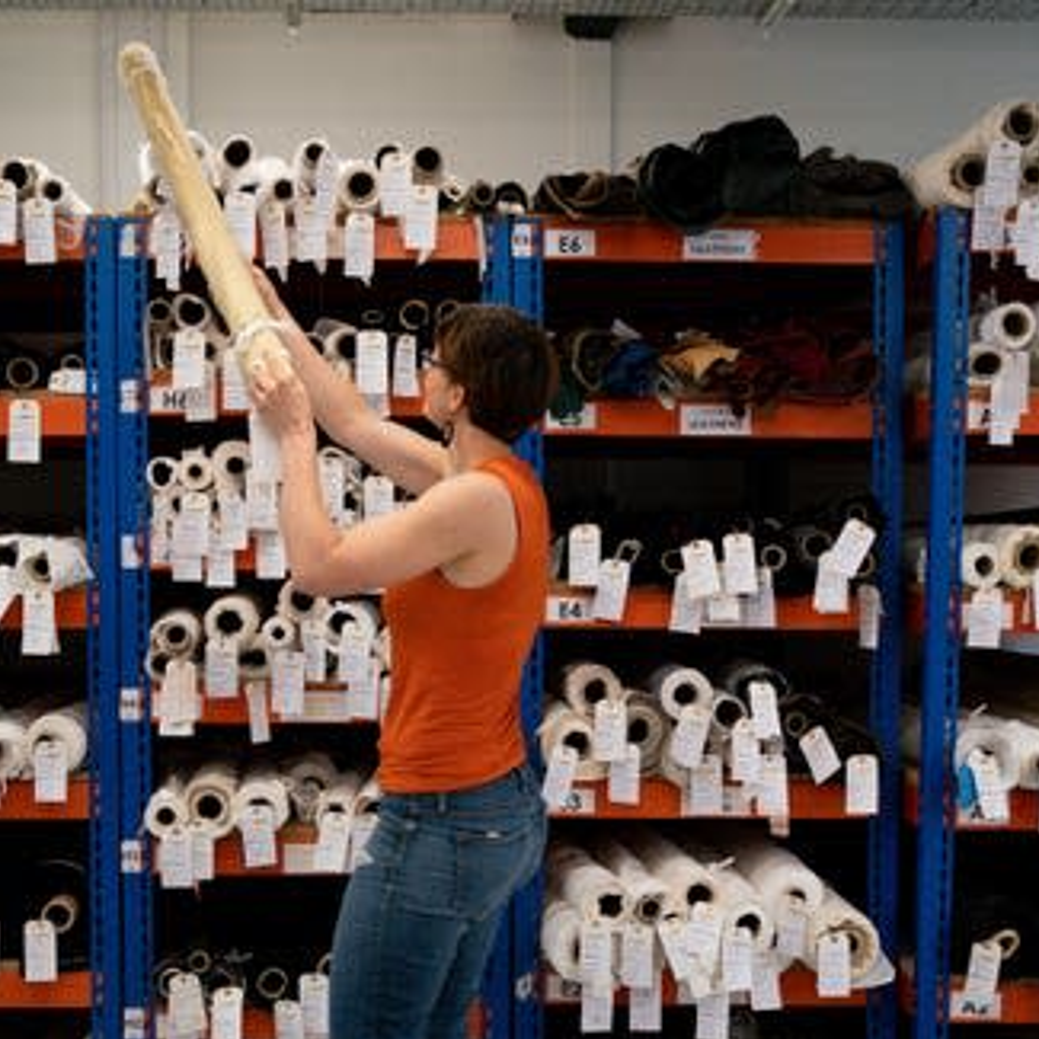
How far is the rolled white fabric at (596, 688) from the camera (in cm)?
349.8
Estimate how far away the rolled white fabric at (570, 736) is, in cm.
341.2
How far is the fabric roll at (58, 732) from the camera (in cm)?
343.7
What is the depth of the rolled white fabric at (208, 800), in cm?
345.3
